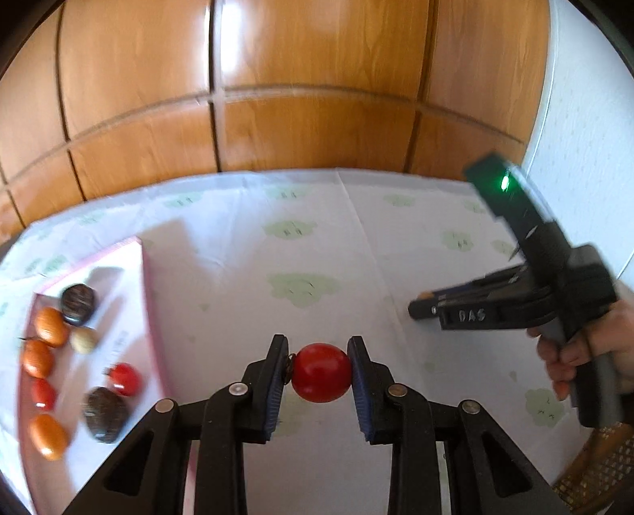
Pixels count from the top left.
Question: So how far away from us is pixel <276, 286> in this picture?
Answer: 23.7 cm

Question: Pixel <381, 70> — depth?
Answer: 34.9 cm

Question: i need the depth for pixel <270, 186>
Answer: 39.3 cm

Question: Camera distance of pixel <234, 222>?
Answer: 31.2 cm

Question: Camera distance of pixel <510, 196>?
Answer: 10.2 cm

Question: how far between pixel <381, 70> and pixel <488, 319>
Answer: 45.0 cm

